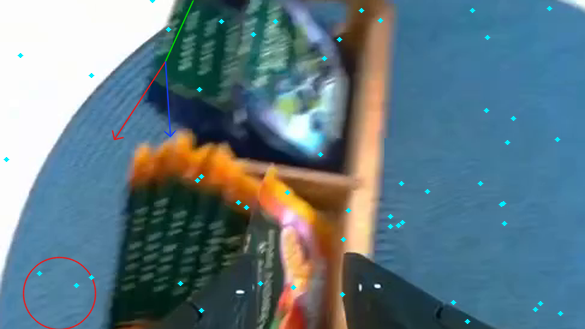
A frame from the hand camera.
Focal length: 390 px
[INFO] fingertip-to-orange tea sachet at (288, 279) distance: 2 centimetres.
